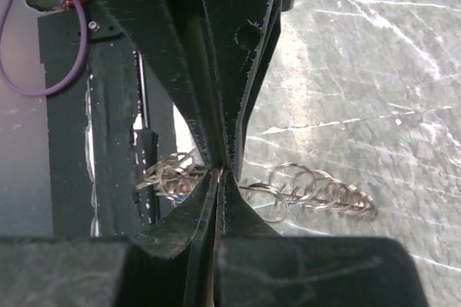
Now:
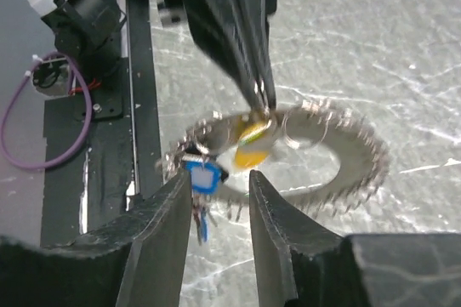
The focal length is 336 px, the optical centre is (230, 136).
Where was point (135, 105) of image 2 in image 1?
hidden
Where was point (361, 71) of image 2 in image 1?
out of view
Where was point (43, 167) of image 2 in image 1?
[44, 95]
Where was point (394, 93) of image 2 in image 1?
out of view
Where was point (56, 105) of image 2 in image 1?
[50, 22]
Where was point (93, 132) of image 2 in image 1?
[93, 55]
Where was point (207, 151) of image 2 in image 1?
moved
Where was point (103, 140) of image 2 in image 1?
[104, 65]
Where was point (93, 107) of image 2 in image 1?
[89, 25]
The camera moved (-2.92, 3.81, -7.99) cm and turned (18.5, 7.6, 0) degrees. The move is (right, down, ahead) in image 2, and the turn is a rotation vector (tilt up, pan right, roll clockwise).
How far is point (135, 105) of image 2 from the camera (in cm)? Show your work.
Same point in image 1: hidden, so can't triangulate
Depth ≈ 51.5 cm
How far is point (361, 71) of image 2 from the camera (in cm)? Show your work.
Same point in image 1: out of view, so can't triangulate
Depth ≈ 55.9 cm
